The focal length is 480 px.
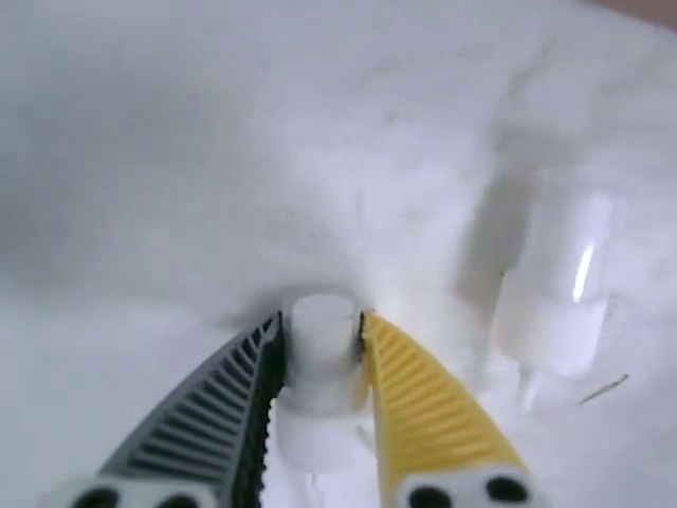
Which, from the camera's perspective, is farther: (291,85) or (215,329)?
(215,329)

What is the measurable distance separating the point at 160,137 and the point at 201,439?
65mm

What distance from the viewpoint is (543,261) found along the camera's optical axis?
0.351 feet

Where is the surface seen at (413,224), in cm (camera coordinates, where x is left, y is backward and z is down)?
(-1.8, -11.5, -0.7)

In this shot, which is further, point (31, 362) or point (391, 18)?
point (31, 362)

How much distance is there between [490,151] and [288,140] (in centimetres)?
4.6

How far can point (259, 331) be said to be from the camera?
0.117 metres

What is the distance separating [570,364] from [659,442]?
62 mm

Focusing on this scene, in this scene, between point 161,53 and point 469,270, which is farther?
point 469,270

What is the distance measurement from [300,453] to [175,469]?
0.171 feet

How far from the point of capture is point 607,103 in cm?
10.5

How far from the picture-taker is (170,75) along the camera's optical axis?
101 mm

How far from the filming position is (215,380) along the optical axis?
3.88 inches

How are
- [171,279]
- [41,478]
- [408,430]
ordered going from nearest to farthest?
[408,430], [171,279], [41,478]

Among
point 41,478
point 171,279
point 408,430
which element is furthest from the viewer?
point 41,478

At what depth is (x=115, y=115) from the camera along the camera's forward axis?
0.105 metres

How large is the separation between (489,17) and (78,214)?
0.101m

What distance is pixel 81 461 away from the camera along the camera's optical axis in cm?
14.3

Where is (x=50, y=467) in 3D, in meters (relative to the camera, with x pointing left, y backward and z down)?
(0.087, -0.143, 0.064)

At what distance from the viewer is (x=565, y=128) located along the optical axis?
0.107 meters

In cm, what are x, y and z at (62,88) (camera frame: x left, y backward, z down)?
(5.9, -10.2, -3.6)

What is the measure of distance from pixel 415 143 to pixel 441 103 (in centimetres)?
1.0

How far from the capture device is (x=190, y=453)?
8.2 centimetres
